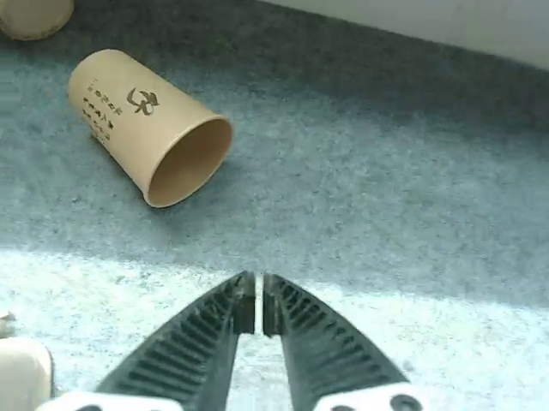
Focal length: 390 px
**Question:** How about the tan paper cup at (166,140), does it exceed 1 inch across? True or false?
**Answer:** True.

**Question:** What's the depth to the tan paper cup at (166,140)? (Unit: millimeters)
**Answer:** 211

